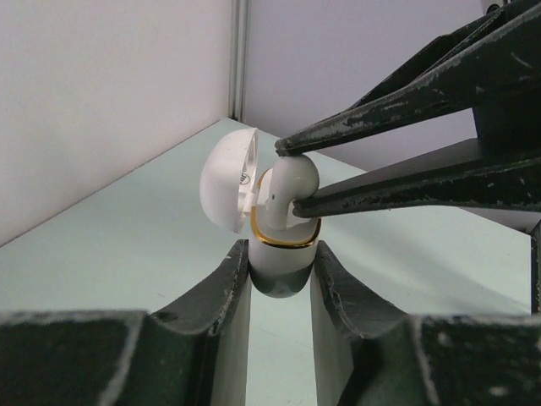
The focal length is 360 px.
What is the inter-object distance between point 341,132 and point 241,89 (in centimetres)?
84.0

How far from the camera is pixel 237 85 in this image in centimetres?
88.5

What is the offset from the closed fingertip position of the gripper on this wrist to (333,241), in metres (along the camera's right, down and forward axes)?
(0.100, 0.045, 0.456)

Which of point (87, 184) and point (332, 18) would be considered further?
point (332, 18)

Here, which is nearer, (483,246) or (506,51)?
(506,51)

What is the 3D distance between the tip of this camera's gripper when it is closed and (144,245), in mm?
456

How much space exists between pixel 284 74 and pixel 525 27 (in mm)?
789

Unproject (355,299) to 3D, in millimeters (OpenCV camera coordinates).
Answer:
(20, 23, 86)

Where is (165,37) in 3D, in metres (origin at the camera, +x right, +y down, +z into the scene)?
(-0.186, -0.293, 0.653)

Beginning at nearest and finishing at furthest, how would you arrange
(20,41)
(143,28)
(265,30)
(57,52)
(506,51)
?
(506,51), (20,41), (57,52), (143,28), (265,30)

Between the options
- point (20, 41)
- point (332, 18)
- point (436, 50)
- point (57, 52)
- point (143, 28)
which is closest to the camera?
point (436, 50)

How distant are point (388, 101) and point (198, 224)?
53.4 centimetres

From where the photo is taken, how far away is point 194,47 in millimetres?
726

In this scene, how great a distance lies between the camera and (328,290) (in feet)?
0.308

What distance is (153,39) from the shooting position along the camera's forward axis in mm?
633

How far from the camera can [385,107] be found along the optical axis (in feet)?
0.308

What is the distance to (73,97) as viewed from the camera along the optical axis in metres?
0.549

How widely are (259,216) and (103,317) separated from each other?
0.080 meters

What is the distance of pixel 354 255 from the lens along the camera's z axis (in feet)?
1.902

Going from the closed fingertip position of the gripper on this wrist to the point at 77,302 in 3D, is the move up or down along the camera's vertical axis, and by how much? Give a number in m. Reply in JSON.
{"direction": "down", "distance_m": 0.108}

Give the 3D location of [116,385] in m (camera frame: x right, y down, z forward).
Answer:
(-0.015, 0.017, 0.035)

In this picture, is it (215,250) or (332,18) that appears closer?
(215,250)

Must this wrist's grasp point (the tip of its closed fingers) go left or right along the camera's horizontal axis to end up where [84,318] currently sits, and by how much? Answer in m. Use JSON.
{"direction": "left", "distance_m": 0.024}

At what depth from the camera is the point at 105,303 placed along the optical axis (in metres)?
0.477

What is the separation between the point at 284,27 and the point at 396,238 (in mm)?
495

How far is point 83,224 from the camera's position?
58.0 cm

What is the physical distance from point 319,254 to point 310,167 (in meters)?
0.034
